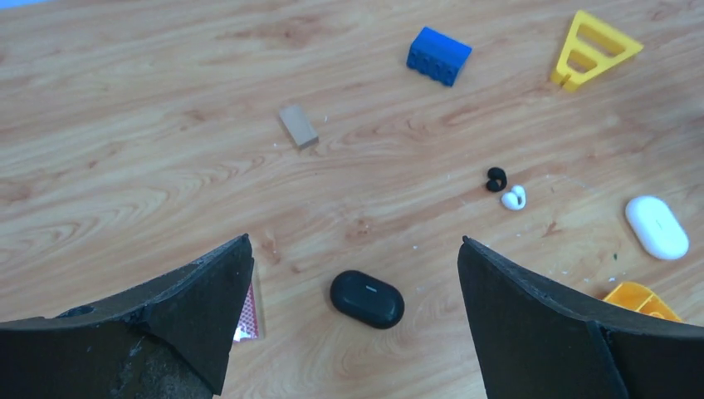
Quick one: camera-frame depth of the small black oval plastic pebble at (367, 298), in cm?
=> 30.6 cm
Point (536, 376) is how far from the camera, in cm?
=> 8.6 cm
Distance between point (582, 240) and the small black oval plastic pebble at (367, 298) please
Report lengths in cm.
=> 23.0 cm
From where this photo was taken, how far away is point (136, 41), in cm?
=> 43.7 cm
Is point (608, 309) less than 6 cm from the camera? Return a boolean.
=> false
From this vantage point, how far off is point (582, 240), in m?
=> 0.361 m
